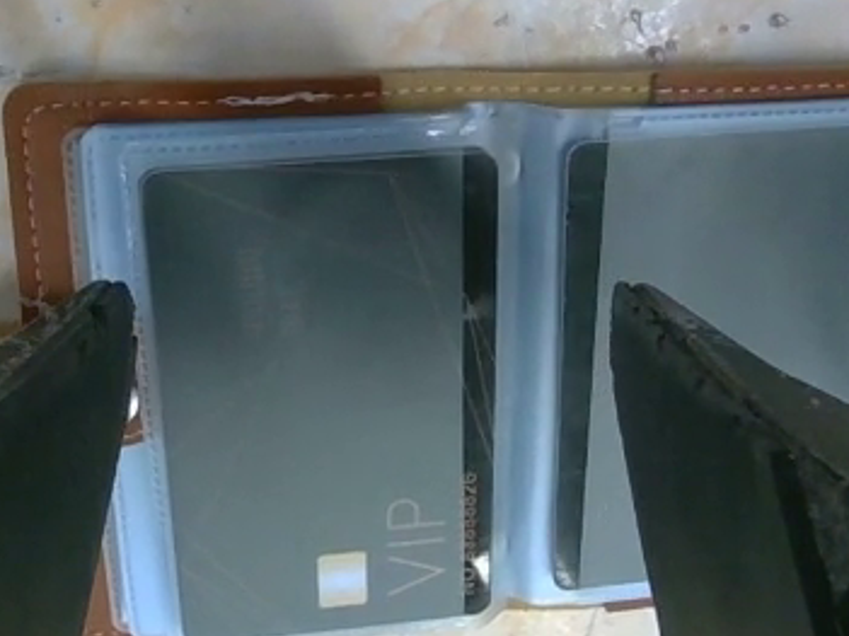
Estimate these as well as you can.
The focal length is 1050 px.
Q: 0.09 metres wide hole, the dark grey VIP card at [320, 259] pass or not
(Y/N)
A: Y
Q: Report the point-to-point distance between the card holder at [400, 114] and the dark grey VIP card at [320, 259]. I need it in m.
A: Around 0.025 metres, point to point.
